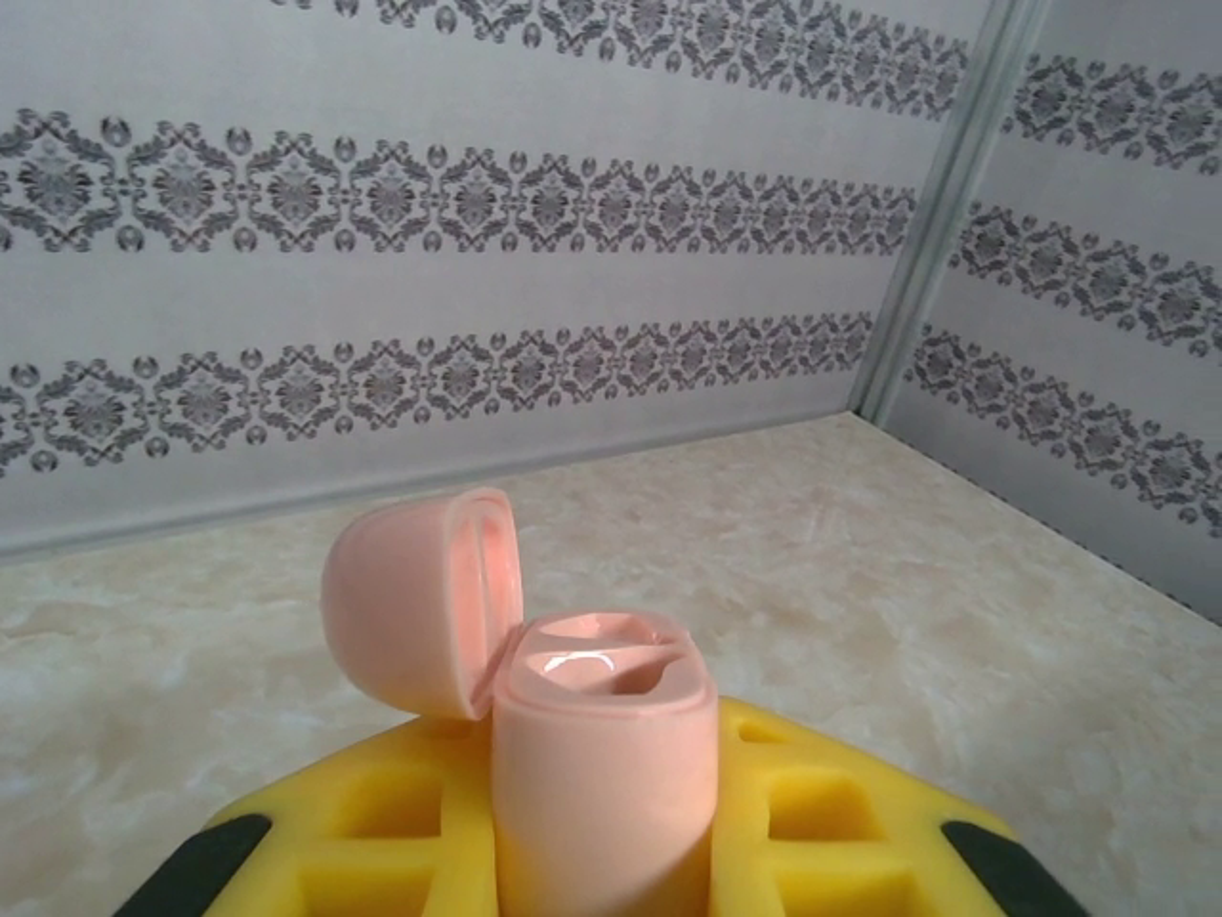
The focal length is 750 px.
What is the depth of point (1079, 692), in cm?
48.6
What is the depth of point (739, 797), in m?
0.066
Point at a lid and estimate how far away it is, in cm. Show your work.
Location: (421, 602)
Edges: (412, 502), (432, 715)
Size in pixels = √((432 − 412)² + (715 − 502)²) = 214 px
True size ≈ 2.0 cm
Distance = focal length × true size ÷ size in pixels = 750 × 2.0 ÷ 214 = 7.0 cm
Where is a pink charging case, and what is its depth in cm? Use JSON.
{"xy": [596, 707], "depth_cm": 6.0}
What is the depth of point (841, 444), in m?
0.763
